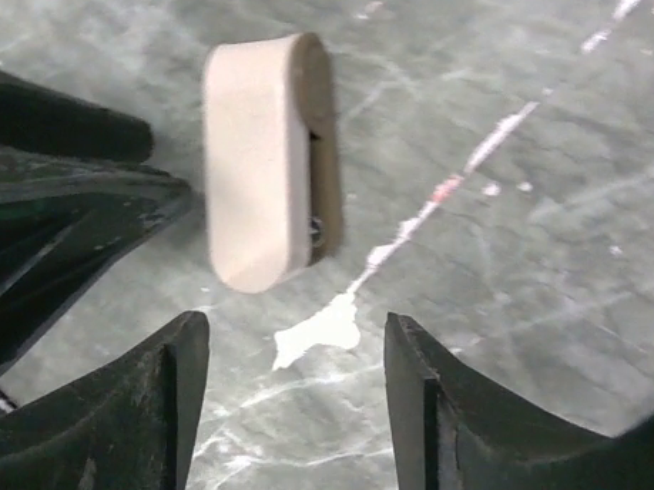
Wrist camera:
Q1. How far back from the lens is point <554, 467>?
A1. 4.5 cm

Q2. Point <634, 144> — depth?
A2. 15.7 cm

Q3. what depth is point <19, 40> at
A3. 20.3 cm

